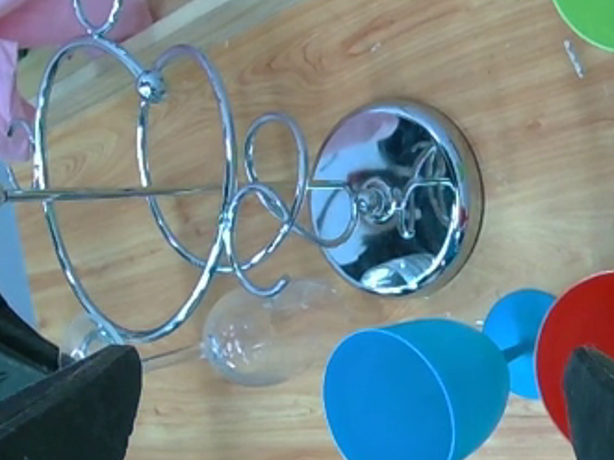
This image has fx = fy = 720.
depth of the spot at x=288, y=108 611mm
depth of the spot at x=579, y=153 445mm
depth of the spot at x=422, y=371 401mm
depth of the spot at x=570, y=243 453mm
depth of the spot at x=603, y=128 434mm
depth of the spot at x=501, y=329 485mm
